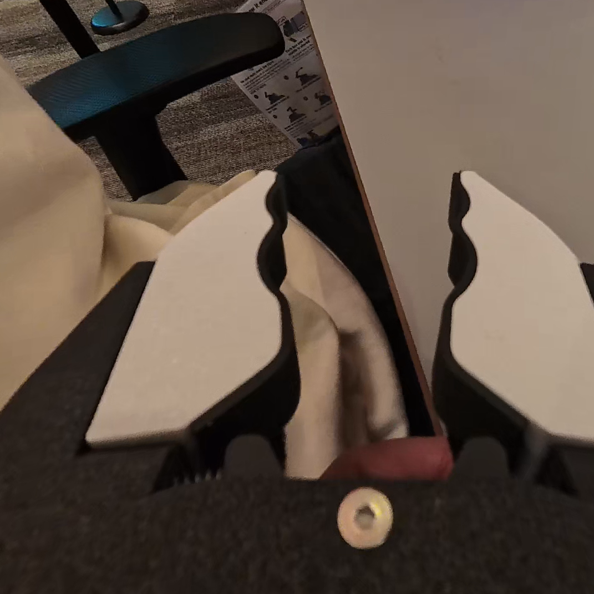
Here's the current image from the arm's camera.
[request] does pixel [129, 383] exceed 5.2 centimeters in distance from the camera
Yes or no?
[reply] Yes.
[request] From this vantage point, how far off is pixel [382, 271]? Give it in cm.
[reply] Estimated at 32.6 centimeters.
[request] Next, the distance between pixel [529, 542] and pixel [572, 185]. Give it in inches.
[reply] It's about 7.5 inches.
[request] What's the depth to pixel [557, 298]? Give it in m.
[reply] 0.078 meters or so.
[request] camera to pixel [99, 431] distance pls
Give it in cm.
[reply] Estimated at 7.1 centimeters.
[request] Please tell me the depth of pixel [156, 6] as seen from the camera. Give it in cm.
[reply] Around 190.1 centimeters.
